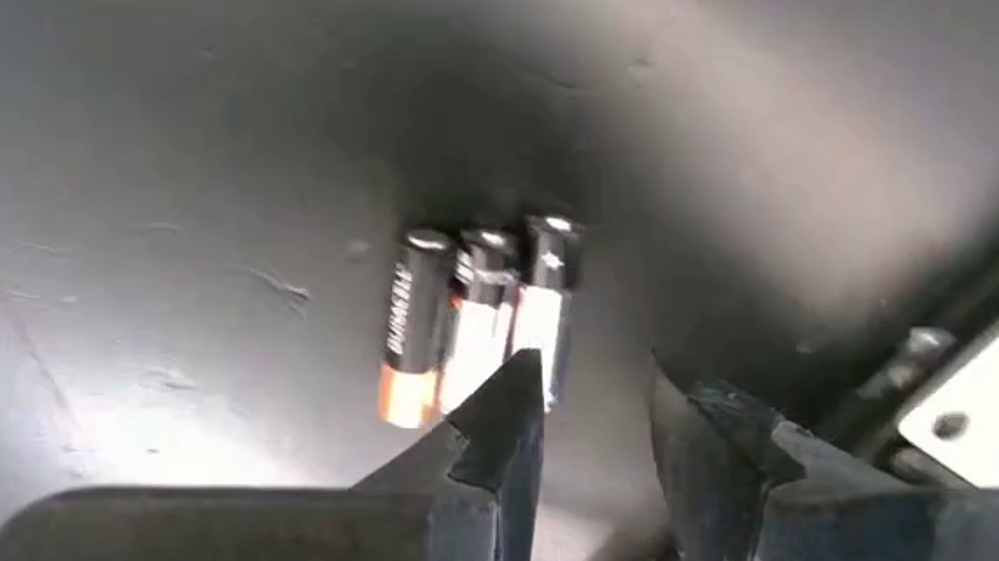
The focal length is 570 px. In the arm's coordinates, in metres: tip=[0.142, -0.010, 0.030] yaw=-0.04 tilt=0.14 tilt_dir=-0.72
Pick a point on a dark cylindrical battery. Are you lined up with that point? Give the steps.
Dark cylindrical battery: pixel (489, 250)
Where the gripper would land: (568, 316)
Gap right in the picture ~ -0.018 m
Gap up in the picture ~ 0.015 m
Picture right, in the arm's axes = (cos(yaw), sin(yaw)) = (cos(-0.04), sin(-0.04)) = (0.999, -0.040)
Picture up, in the arm's axes = (-sin(yaw), cos(yaw)) = (0.040, 0.999)
Move = gap right * picture right + gap up * picture up = -0.018 * (0.999, -0.040) + 0.015 * (0.040, 0.999) = (-0.017, 0.016) m
Target = tip + move = (0.142, -0.010) + (-0.017, 0.016) = (0.125, 0.006) m
Distance to move = sqrt((-0.017)**2 + 0.016**2) = 0.023 m
Lined up (within 0.02 m)? 0.023 >= 0.02, so no
